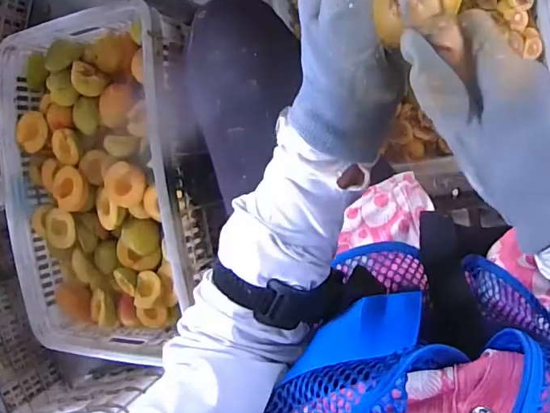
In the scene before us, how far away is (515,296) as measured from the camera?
0.386 meters

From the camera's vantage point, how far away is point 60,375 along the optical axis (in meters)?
1.176

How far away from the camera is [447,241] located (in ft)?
1.313

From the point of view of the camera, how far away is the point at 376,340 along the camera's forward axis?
29.5cm

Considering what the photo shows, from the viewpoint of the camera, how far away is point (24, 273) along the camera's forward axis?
0.791m

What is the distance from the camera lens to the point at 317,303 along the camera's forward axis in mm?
356

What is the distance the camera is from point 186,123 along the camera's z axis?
27.52 inches

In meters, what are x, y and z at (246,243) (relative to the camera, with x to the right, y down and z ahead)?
(-0.019, 0.024, 0.320)

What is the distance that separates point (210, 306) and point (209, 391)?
65mm

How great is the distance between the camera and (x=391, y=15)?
25.3 centimetres

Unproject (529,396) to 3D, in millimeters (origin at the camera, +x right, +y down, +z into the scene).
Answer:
(113, 98, 205)

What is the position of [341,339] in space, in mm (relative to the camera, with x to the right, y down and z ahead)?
(39, 87, 314)

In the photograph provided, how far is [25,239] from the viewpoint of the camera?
2.621 feet
